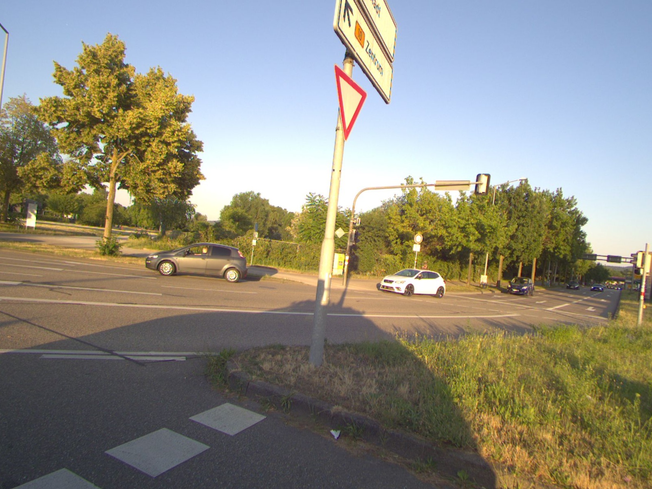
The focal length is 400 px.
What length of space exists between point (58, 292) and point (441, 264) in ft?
120

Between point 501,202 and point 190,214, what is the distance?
3645cm

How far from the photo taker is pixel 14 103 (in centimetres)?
2846

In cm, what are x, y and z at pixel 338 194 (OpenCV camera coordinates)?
(16, -57, 484)

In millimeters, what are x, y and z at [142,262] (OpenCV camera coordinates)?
(-9112, 883, 20317)

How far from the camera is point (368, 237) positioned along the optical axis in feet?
109

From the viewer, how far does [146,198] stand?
2072cm

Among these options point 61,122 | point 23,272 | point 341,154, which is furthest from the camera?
point 61,122

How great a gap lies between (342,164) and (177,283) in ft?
36.2

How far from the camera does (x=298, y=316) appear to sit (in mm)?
9726

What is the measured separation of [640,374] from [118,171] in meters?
21.3

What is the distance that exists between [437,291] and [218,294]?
13.2m

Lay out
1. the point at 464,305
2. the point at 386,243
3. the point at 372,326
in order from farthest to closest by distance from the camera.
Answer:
the point at 386,243 → the point at 464,305 → the point at 372,326

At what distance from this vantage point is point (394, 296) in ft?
65.4

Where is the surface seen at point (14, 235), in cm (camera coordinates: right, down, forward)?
(-2026, -57, 2703)

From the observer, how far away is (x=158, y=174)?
62.6ft

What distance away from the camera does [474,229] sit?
32.7 metres

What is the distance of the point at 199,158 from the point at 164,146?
3597mm

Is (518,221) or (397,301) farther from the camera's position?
(518,221)

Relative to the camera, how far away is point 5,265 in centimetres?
1297

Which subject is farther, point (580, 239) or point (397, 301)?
point (580, 239)

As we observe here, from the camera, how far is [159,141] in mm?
19329

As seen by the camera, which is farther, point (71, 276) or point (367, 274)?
point (367, 274)
